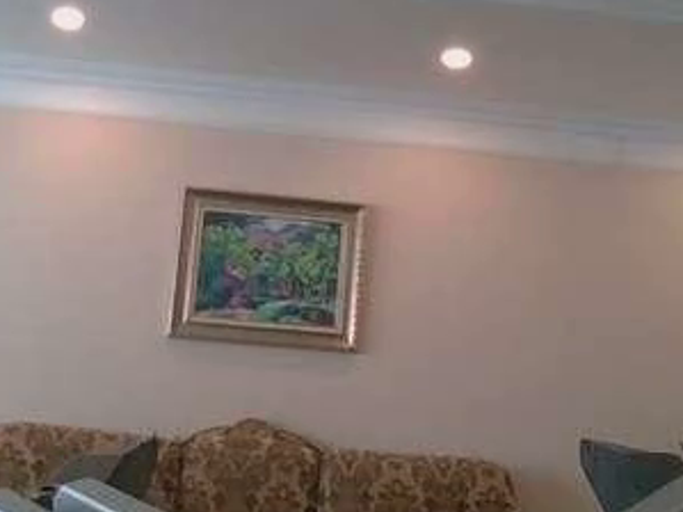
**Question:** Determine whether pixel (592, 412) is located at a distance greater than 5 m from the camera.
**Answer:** nope

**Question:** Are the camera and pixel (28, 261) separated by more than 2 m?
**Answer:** yep

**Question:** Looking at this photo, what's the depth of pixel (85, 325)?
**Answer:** 3.78 m

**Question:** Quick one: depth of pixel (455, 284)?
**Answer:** 4.01 m

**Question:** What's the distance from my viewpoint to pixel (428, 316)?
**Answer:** 3.97 m

